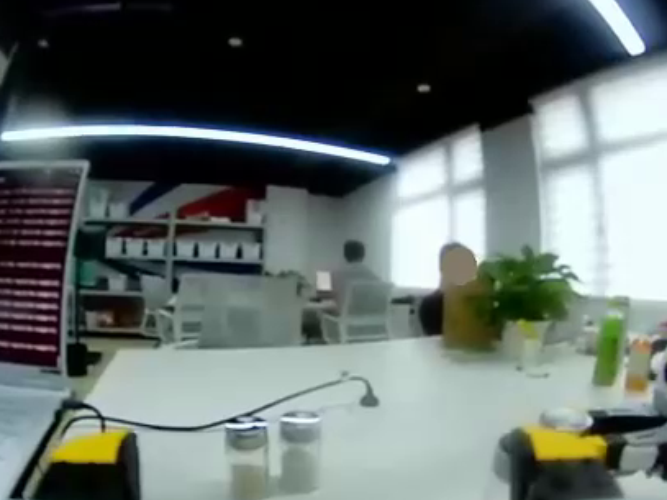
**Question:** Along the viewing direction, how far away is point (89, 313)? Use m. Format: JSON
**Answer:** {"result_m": 3.971}

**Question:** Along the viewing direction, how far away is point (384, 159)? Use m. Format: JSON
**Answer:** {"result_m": 4.088}

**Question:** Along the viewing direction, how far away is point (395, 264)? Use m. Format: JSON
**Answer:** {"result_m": 4.445}

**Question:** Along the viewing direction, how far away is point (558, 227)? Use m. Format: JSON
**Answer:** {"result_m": 2.359}

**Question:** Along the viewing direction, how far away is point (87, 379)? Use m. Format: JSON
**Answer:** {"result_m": 2.282}

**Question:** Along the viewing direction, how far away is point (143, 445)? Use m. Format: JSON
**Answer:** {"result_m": 0.364}

